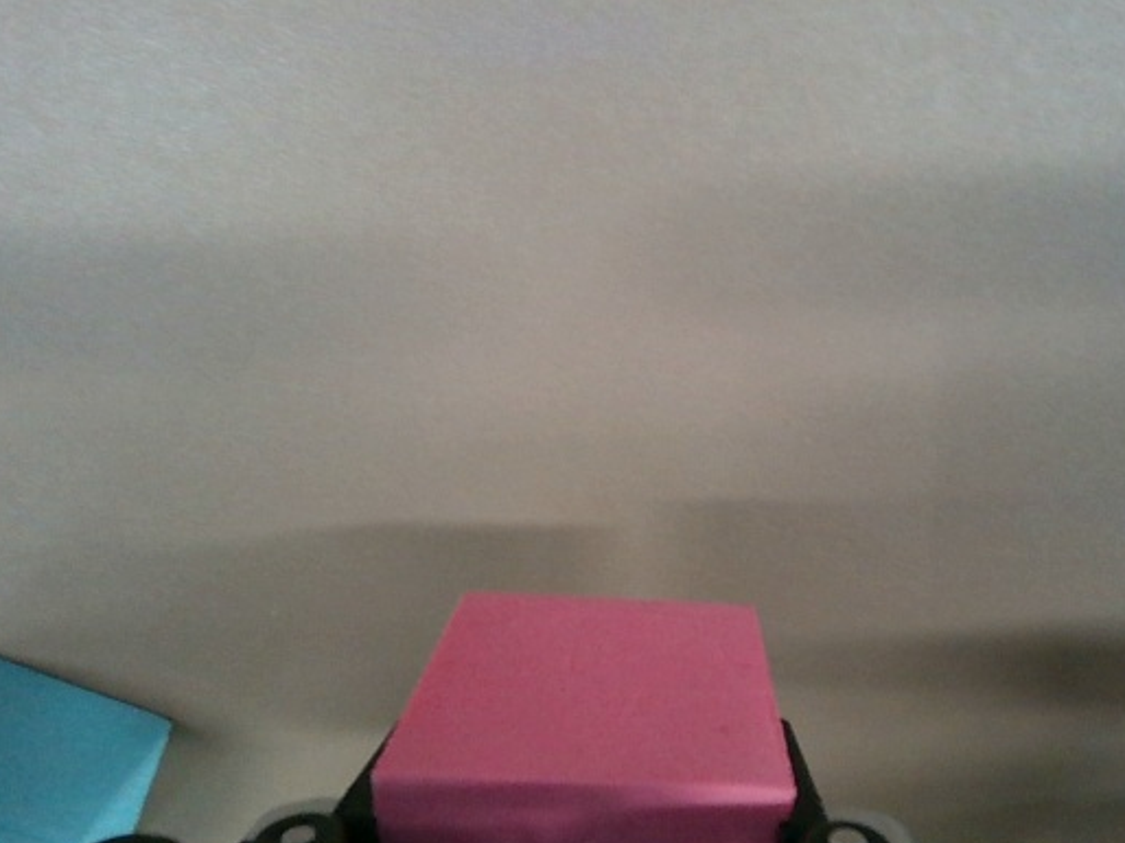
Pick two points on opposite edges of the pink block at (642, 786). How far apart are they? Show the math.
True size ≈ 6.0 cm
Edges: (375, 786), (793, 786)
Apparent size = 793 - 375 = 418 px
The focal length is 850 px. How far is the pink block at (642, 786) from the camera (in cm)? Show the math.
Distance from the camera = focal length * true size / apparent size = 850 * 6.0 / 418 = 12.2 cm
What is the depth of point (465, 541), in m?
0.242
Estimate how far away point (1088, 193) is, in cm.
21.5
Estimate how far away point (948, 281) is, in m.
0.221
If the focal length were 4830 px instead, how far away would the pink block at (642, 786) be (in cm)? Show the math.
Distance from the camera = focal length * true size / apparent size = 4830 * 6.0 / 418 = 69.3 cm
